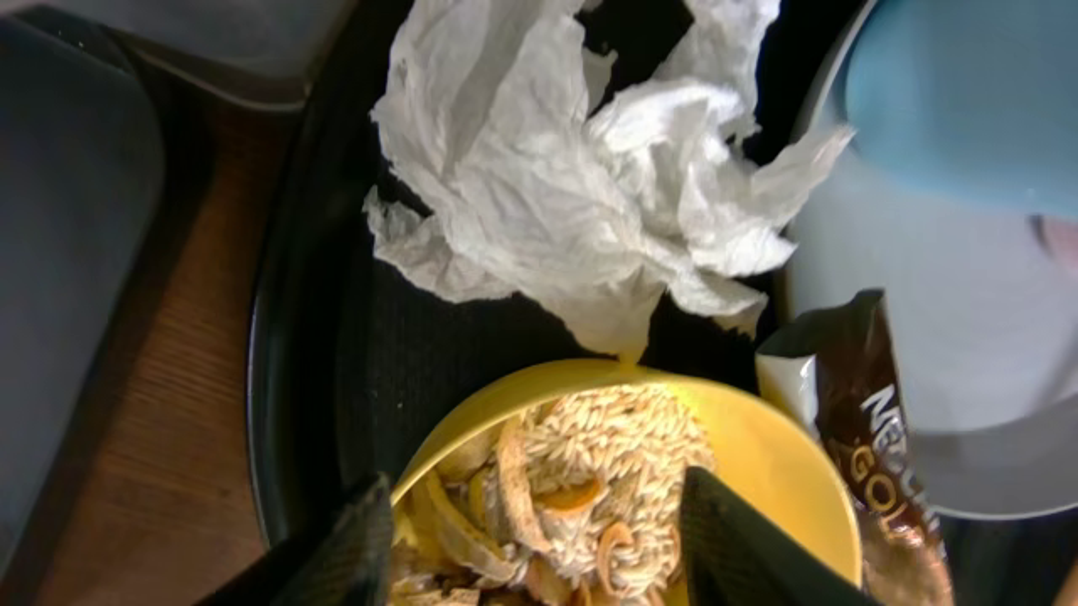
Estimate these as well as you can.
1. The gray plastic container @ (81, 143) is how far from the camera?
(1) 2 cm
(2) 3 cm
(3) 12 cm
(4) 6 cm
3
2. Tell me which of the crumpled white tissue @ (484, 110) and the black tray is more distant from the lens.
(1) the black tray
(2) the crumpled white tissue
1
